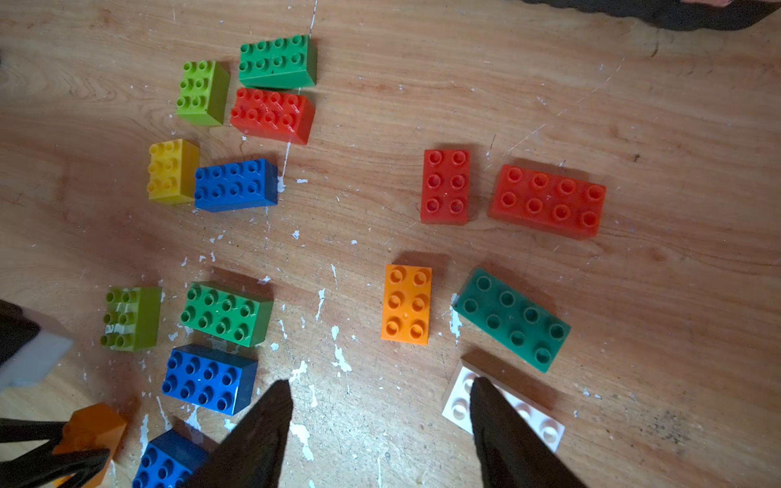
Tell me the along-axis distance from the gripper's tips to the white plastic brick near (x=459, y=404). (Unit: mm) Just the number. 46
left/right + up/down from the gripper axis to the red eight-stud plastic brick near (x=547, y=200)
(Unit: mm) right 106, then up 29
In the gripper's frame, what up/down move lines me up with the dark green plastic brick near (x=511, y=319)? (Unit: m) down 0.031
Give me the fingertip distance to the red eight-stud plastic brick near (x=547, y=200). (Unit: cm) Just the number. 15.4
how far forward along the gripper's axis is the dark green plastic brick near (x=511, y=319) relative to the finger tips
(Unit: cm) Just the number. 7.0
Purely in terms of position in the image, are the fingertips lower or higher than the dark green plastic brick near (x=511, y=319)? lower
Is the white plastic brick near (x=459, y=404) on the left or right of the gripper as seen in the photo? right
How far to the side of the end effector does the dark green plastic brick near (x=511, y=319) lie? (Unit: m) right 0.079
